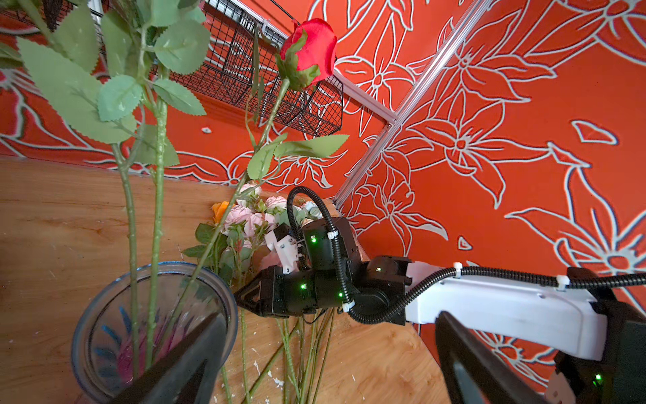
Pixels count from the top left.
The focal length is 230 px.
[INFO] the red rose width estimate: 62 millimeters
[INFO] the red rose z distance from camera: 208 millimeters
